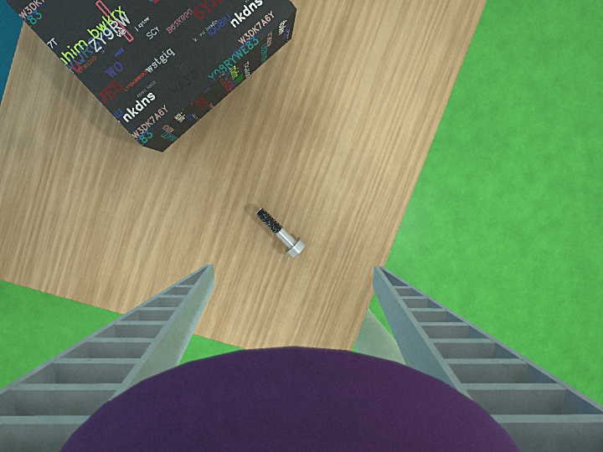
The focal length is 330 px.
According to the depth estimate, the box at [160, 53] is 0.359 m from the camera.
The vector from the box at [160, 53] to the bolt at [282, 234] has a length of 0.253 m.
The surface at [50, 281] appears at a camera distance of 0.449 m.
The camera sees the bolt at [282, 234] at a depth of 0.453 m.
